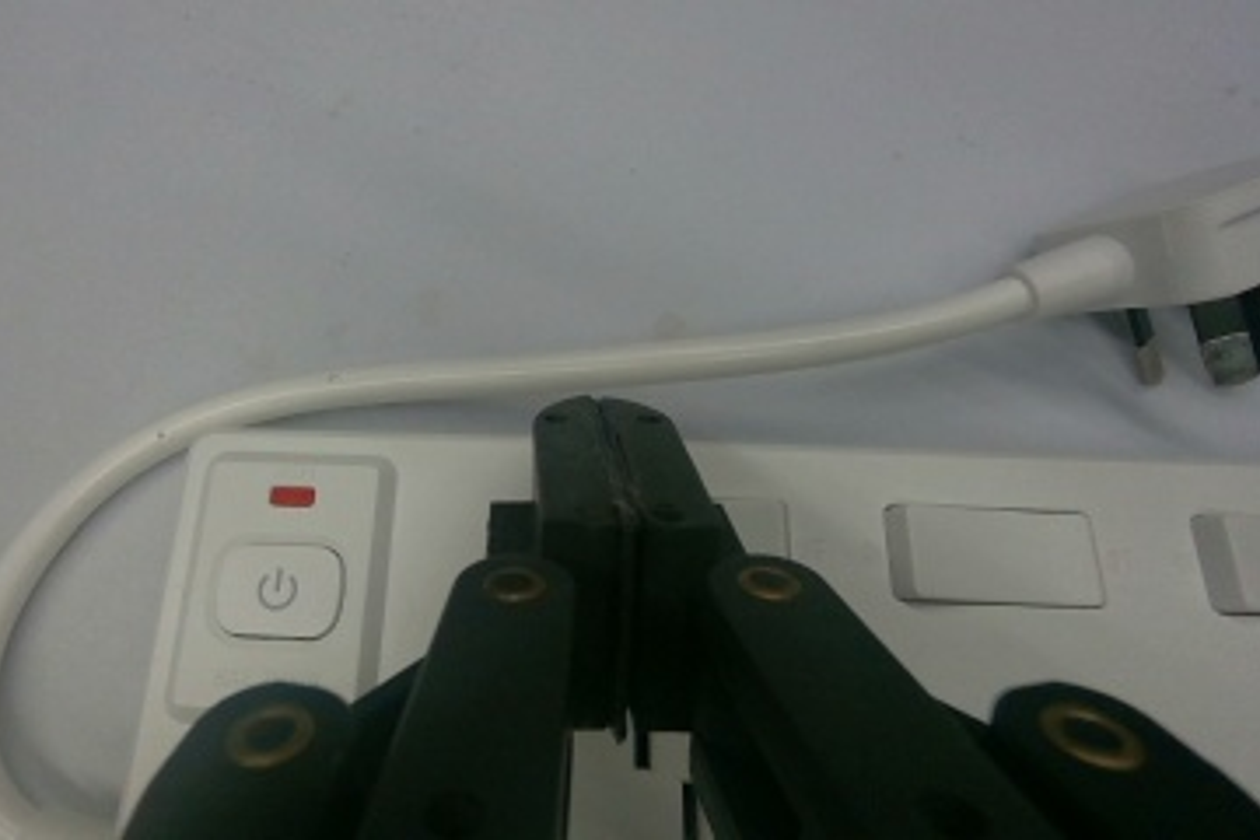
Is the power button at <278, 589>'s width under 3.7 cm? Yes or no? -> yes
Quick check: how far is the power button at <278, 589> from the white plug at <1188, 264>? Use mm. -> 148
